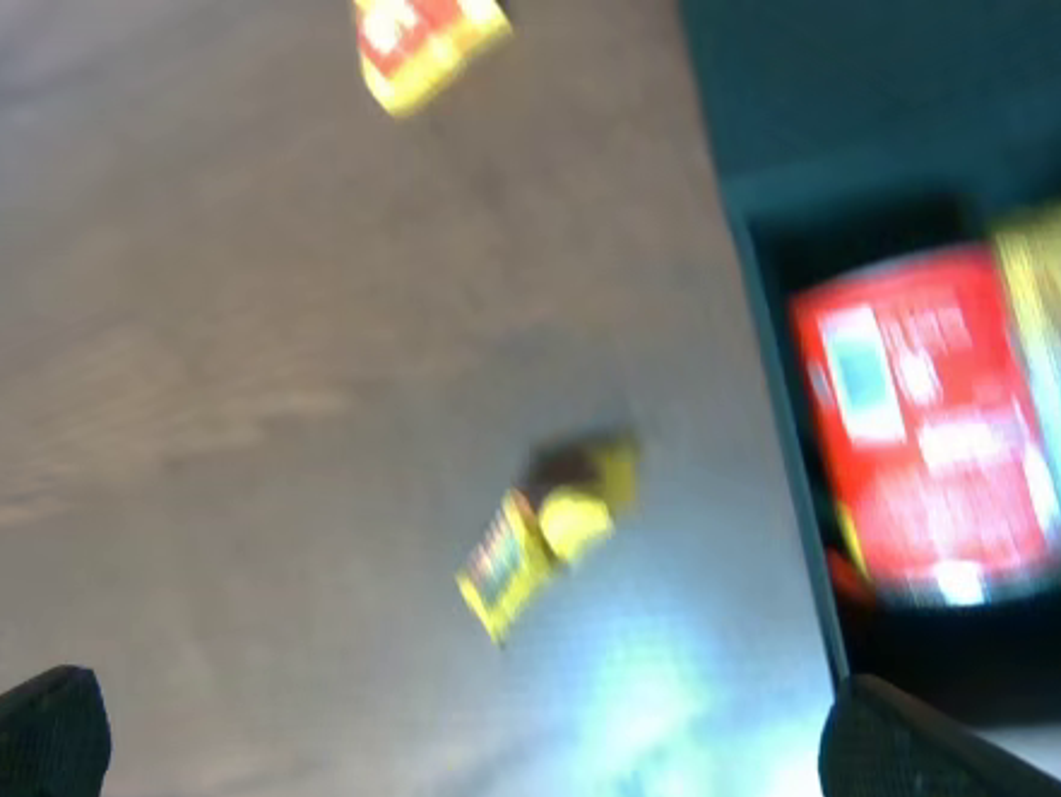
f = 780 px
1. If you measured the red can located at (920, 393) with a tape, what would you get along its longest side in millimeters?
109 mm
